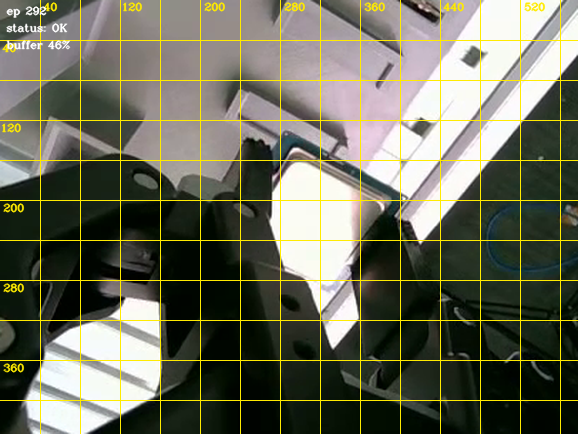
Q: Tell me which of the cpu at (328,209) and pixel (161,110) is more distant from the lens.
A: Pixel (161,110)
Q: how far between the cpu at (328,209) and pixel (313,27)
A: 4.8 inches
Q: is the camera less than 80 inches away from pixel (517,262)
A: Yes
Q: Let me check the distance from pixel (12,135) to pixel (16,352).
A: 9.9 inches
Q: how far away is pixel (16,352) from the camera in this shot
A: 2.5 inches
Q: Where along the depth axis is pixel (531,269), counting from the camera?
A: 51.9 inches
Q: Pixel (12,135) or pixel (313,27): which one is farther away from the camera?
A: Pixel (12,135)
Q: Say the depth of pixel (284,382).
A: 2.8 inches
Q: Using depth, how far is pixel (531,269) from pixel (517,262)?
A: 1.6 inches
